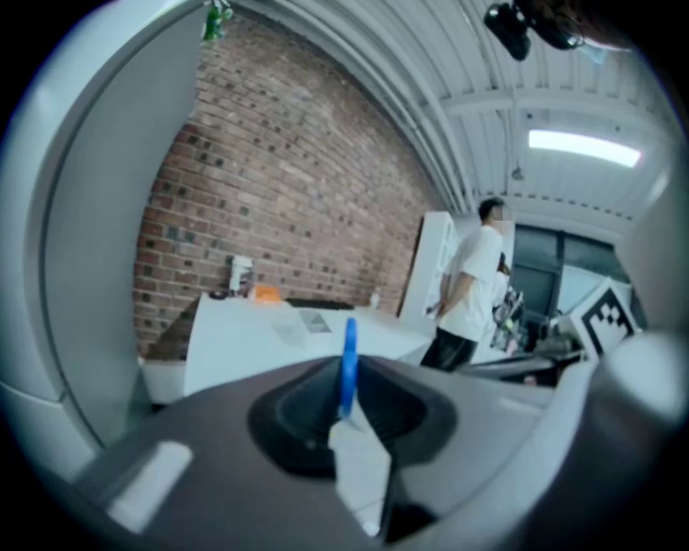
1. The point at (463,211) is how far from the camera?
2306mm
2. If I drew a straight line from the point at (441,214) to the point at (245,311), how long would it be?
1976mm
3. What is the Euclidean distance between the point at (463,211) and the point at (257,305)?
3154mm
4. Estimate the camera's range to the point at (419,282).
1662mm
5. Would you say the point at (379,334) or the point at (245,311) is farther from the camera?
the point at (379,334)
